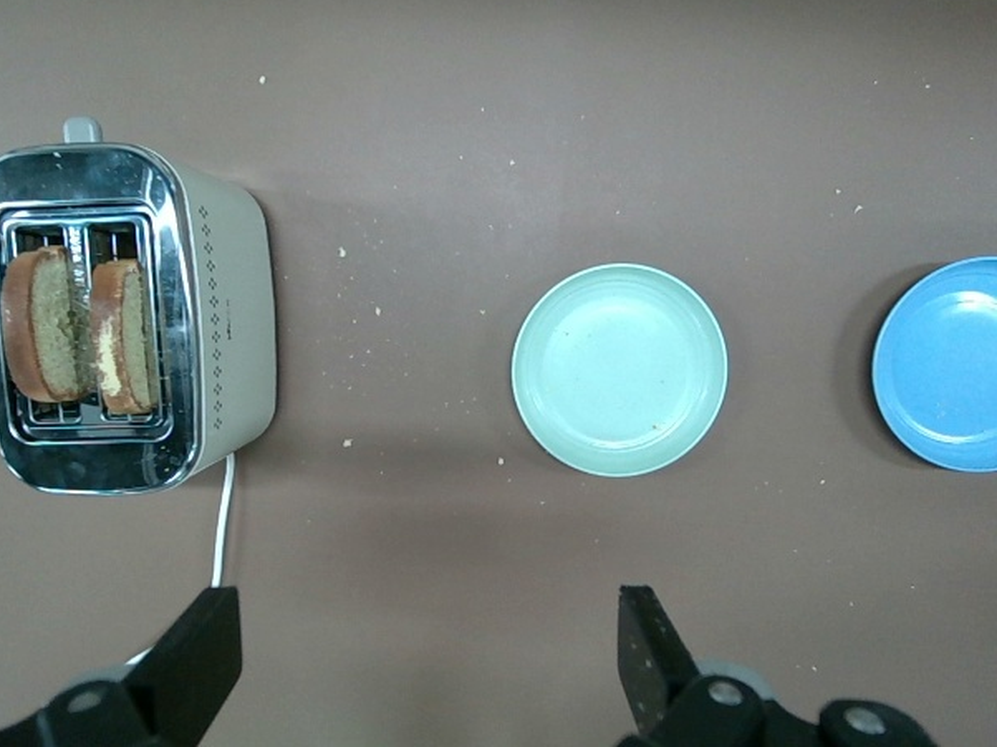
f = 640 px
Query: how far is the hand from the toaster at (108, 201) at the finger tips
A) 24.8 in
B) 9.8 in
C) 15.6 in
D) 6.2 in
Result: C
Query: Please find the distance between the bread slice at (42, 332) and the gripper's fingertips.
A) 14.7 in
B) 8.4 in
Result: A
